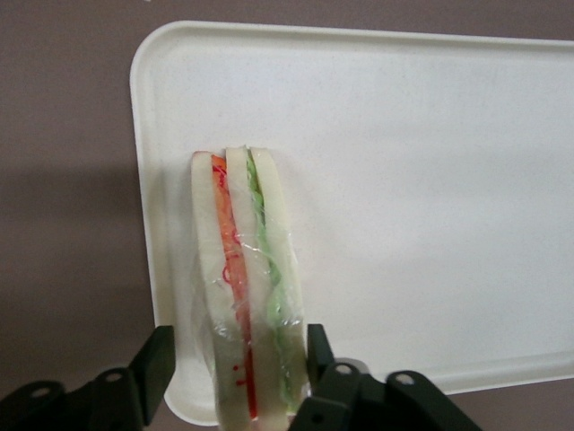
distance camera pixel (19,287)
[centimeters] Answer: 22.0 centimeters
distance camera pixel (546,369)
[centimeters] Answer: 30.7 centimeters
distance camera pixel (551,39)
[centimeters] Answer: 23.6 centimeters
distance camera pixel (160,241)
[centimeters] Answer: 22.6 centimeters
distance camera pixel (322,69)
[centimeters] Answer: 21.7 centimeters
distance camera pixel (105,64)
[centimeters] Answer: 19.8 centimeters
